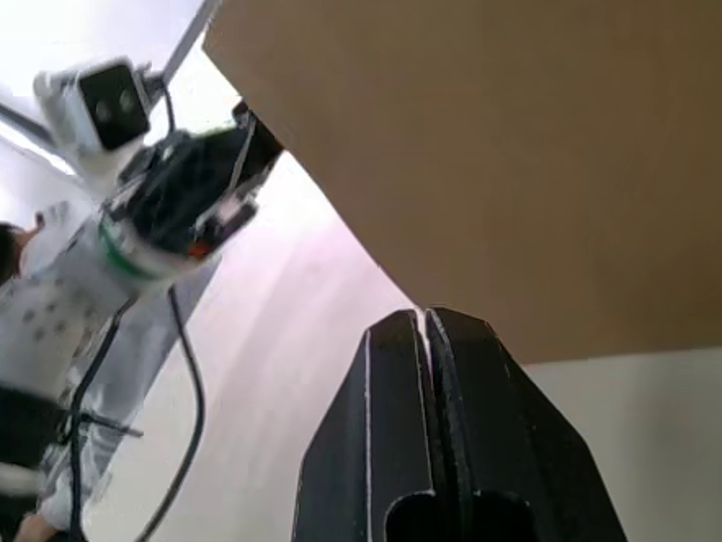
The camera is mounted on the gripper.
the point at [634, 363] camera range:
18.4 cm
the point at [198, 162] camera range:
32.0 cm
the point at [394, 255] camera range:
22.4 cm
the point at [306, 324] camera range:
41.7 cm
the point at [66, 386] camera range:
34.8 cm
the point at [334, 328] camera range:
37.9 cm
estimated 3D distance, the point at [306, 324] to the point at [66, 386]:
14.4 cm
